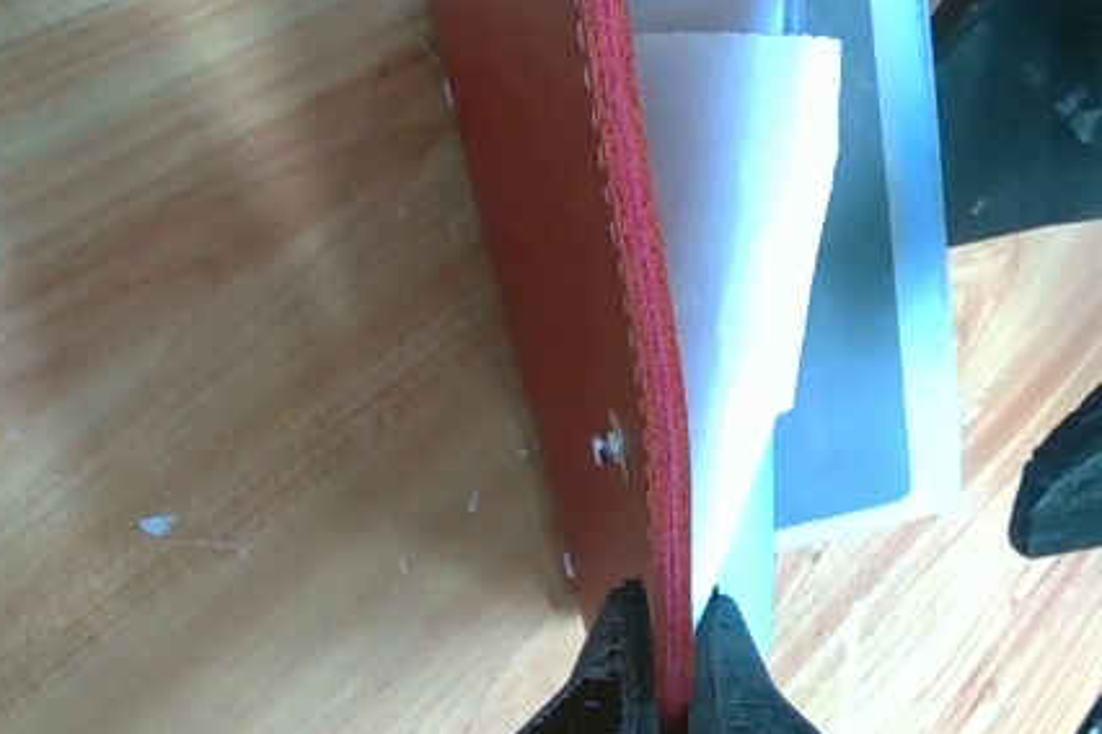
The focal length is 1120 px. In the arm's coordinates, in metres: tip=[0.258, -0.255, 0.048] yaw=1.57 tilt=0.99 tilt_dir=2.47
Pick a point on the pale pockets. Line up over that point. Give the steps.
Pale pockets: pixel (878, 316)
Going straight down, the gripper lands at: (498, 554)
Error right in the image: about 0.044 m
Error up in the image: about 0.038 m
Image right, in the arm's axes = (cos(yaw), sin(yaw)) = (cos(1.57), sin(1.57)) = (0.001, 1.000)
Image up, in the arm's axes = (-sin(yaw), cos(yaw)) = (-1.000, 0.001)
Move = error right * image right + error up * image up = 0.044 * (0.001, 1.000) + 0.038 * (-1.000, 0.001) = (-0.038, 0.044) m
Goal = tip + move = (0.258, -0.255) + (-0.038, 0.044) = (0.220, -0.211) m
Length of the move = sqrt((-0.038)^2 + 0.044^2) = 0.058 m
Already lined up (within 0.02 m)? 0.058 >= 0.02, so no
